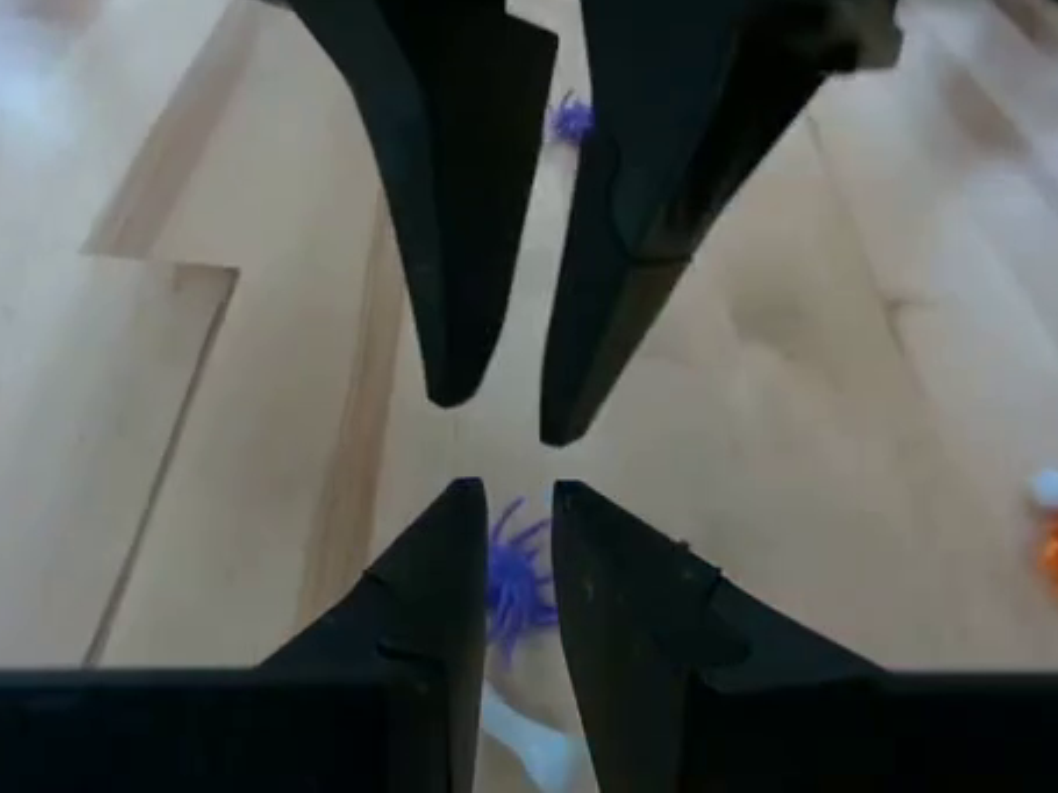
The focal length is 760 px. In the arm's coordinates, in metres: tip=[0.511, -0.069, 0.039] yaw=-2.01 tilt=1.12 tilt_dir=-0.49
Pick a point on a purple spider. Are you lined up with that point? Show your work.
Purple spider: at (522, 610)
Spot straight below the gripper: (489, 634)
Offset right in the image ≈ 0.006 m
Offset up in the image ≈ 0.005 m
Image right, in the arm's axes = (cos(yaw), sin(yaw)) = (cos(-2.01), sin(-2.01)) = (-0.425, -0.905)
Image up, in the arm's axes = (-sin(yaw), cos(yaw)) = (0.905, -0.425)
Move = offset right × image right + offset up × image up = 0.006 × (-0.425, -0.905) + 0.005 × (0.905, -0.425) = (0.002, -0.008) m
New position = tip + move = (0.511, -0.069) + (0.002, -0.008) = (0.513, -0.077) m
Length of the move = √(0.002² + (-0.008)²) = 0.008 m
Lined up (within 0.02 m)? 0.008 < 0.02, so yes
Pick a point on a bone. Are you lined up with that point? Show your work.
Bone: at (552, 749)
Spot straight below the gripper: (489, 634)
Offset right in the image ≈ 0.010 m
Offset up in the image ≈ -0.019 m
Image right, in the arm's axes = (cos(yaw), sin(yaw)) = (cos(-2.01), sin(-2.01)) = (-0.425, -0.905)
Image up, in the arm's axes = (-sin(yaw), cos(yaw)) = (0.905, -0.425)
Move = offset right × image right + offset up × image up = 0.010 × (-0.425, -0.905) + (-0.019) × (0.905, -0.425) = (-0.021, -0.001) m
New position = tip + move = (0.511, -0.069) + (-0.021, -0.001) = (0.490, -0.070) m
Length of the move = √((-0.021)² + (-0.001)²) = 0.021 m
Lined up (within 0.02 m)? 0.021 ≥ 0.02, so no
